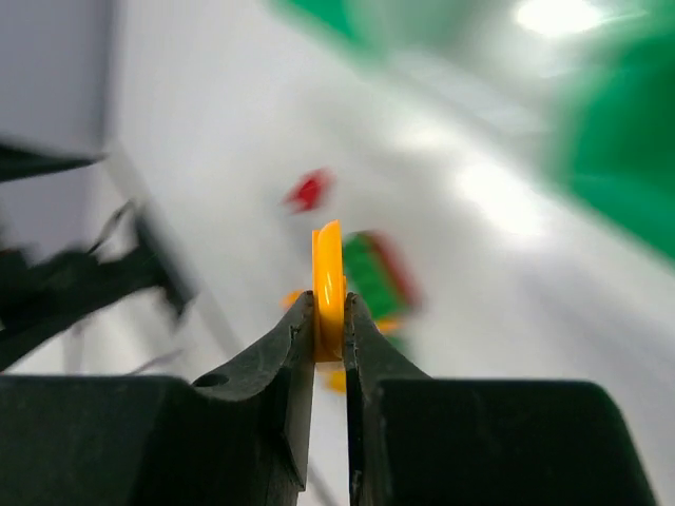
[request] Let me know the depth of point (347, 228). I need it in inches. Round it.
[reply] roughly 13 in
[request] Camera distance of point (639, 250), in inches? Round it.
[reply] roughly 8 in
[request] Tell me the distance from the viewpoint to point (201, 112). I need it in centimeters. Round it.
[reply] roughly 48 cm
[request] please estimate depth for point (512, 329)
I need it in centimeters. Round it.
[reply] roughly 25 cm
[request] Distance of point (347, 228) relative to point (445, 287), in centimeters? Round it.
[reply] roughly 10 cm
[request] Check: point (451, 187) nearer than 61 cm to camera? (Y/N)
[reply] Y
